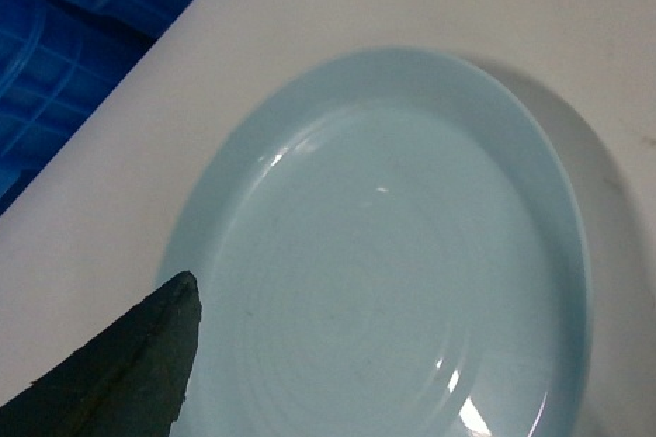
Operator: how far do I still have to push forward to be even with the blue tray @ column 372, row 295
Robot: Close to 67 millimeters.
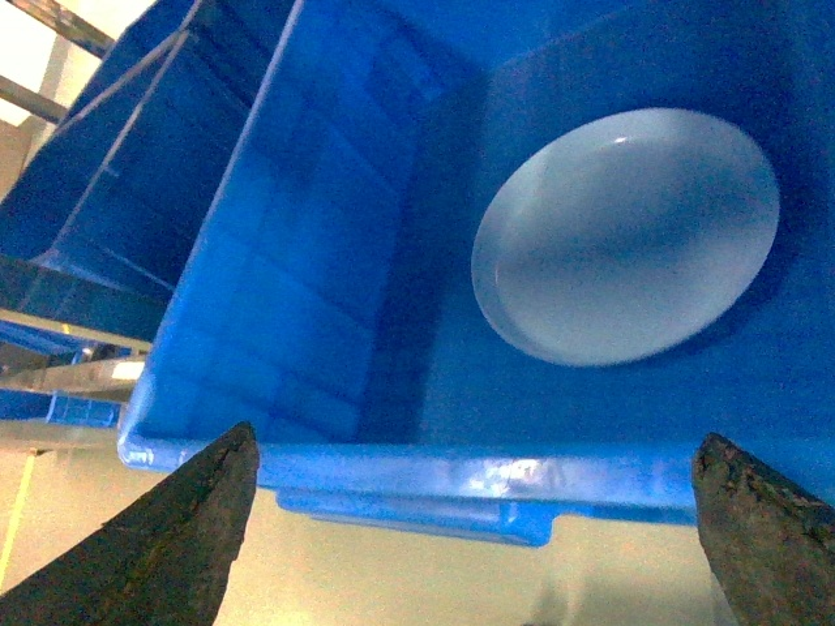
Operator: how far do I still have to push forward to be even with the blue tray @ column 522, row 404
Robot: Close to 193 millimeters.
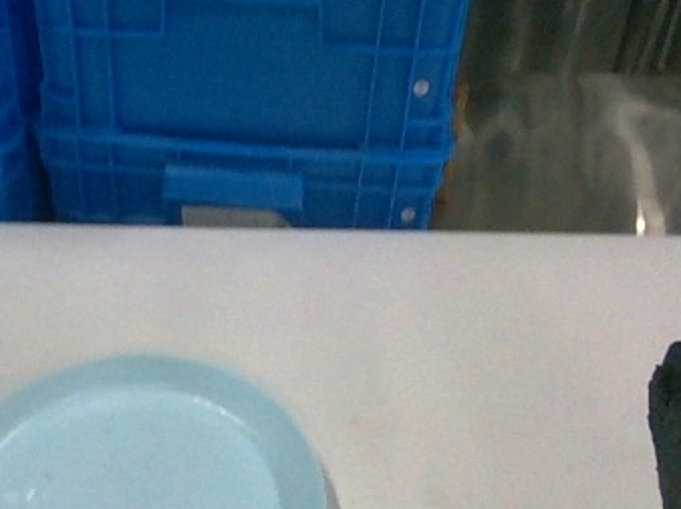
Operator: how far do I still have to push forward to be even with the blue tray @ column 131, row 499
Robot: Close to 177 millimeters.
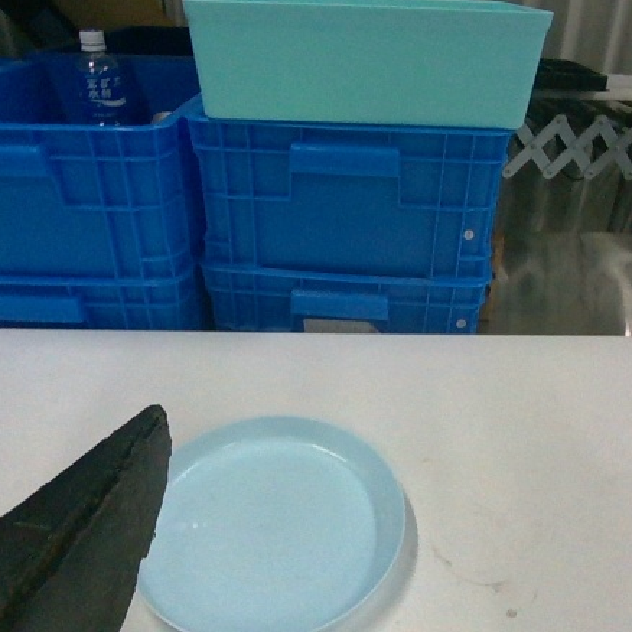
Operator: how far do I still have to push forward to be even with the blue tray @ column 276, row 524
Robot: Close to 183 millimeters.
